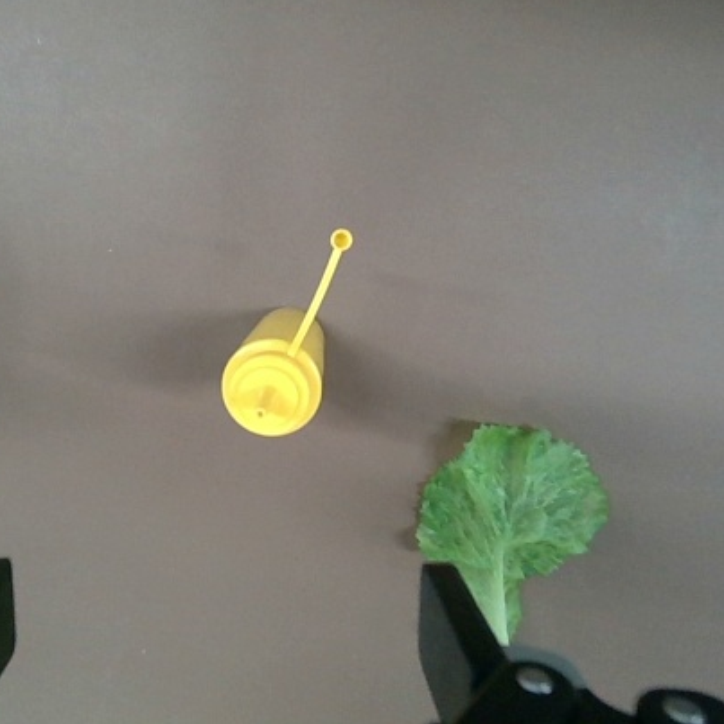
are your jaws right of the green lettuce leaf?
no
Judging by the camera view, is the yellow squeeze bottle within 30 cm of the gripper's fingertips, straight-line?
yes
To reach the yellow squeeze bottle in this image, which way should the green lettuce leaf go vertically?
up
